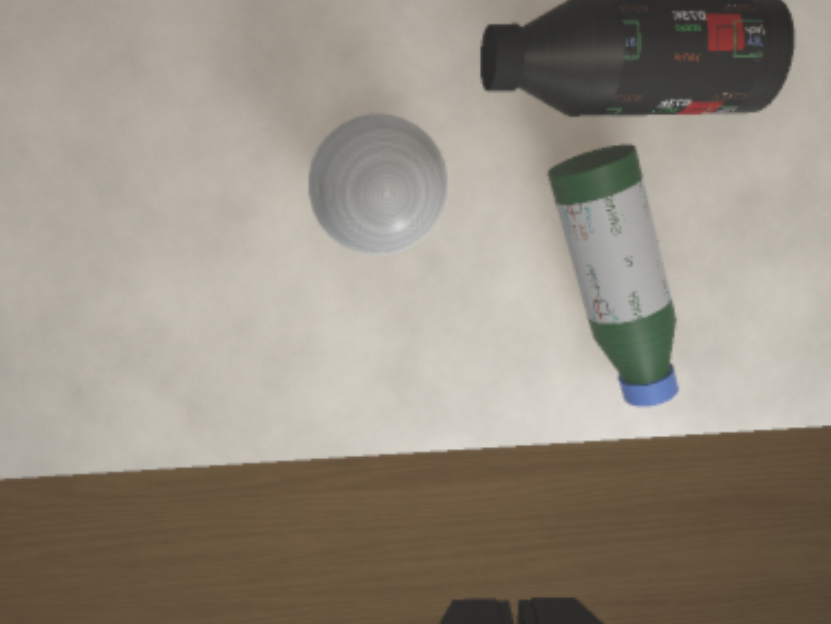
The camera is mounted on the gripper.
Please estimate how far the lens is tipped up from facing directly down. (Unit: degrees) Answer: 19°.
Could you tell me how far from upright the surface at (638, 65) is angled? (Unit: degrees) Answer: 80°.
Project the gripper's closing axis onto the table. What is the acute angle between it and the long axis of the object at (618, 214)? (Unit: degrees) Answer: 72°.
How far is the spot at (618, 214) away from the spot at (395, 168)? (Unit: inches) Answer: 4.6 inches.
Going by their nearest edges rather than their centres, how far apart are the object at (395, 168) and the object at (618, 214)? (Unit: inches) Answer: 2.2 inches.
